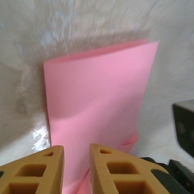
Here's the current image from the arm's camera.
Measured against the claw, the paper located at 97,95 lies right.
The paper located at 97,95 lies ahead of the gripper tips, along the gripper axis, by 4.2 cm.
